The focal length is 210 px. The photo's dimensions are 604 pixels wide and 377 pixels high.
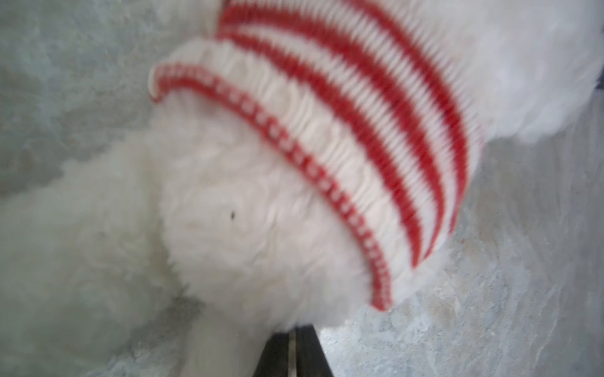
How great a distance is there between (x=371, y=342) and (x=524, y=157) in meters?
0.264

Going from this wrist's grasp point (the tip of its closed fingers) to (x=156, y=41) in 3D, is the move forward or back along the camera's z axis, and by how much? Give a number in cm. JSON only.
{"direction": "forward", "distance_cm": 2.6}

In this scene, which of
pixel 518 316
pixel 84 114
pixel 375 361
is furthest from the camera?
pixel 518 316

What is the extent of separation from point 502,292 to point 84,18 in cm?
38.3

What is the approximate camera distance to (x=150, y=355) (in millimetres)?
112

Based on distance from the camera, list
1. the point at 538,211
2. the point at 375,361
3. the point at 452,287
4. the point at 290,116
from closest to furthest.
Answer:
the point at 290,116 < the point at 375,361 < the point at 452,287 < the point at 538,211

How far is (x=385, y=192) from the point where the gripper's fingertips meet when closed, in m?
0.067

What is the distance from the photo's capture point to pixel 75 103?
0.349ft

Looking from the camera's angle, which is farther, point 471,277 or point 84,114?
point 471,277

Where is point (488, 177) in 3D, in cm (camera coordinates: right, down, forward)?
(20.1, -2.2, 21.5)

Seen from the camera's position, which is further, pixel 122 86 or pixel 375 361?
pixel 375 361

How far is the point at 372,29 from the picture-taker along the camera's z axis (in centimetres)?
6.0

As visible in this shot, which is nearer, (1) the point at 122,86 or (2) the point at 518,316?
(1) the point at 122,86

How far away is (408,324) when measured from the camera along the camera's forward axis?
0.564ft

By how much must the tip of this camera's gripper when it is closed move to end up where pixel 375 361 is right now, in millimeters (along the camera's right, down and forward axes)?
(64, 63, 65)

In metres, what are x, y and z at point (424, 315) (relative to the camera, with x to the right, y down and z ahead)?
(0.113, 0.091, 0.178)

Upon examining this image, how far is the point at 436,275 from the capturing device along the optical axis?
18.5 cm

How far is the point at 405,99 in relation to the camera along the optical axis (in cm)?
6.3

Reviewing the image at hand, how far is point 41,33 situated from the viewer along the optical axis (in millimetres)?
103

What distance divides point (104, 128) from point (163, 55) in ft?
0.163

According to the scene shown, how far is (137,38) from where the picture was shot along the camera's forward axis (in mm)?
117

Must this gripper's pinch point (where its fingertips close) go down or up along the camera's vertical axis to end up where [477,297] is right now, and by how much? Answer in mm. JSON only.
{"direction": "down", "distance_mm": 36}

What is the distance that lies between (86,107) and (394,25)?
142 mm

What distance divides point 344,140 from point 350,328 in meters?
0.142

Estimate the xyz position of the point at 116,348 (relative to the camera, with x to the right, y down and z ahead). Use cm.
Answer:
(-9.0, 7.1, 10.8)

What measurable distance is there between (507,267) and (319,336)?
0.725ft

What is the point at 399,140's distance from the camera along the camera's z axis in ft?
0.208
